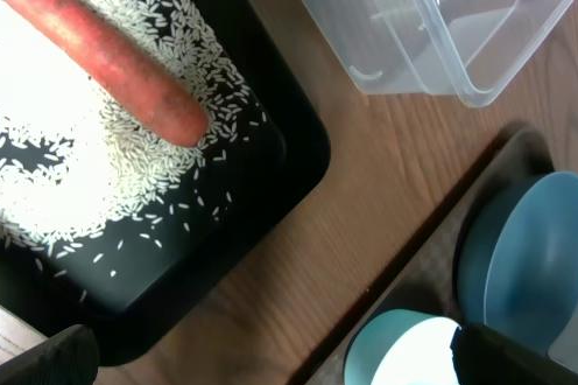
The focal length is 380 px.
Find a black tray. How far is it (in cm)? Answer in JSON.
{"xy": [132, 313], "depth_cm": 23.2}
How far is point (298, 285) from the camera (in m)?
0.298
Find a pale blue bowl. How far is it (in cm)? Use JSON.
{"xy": [528, 246], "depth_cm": 43.0}
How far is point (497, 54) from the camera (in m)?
0.236
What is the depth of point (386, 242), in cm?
33.5
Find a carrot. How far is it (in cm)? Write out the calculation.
Pixel: (142, 88)
Opposite edges: (95, 78), (130, 39)
Apparent span = √((130 - 95)² + (78 - 39)²) = 52 px
Real span ≈ 2.6 cm
Depth = focal length · real span / apparent span = 380 · 2.6 / 52 = 19.0 cm
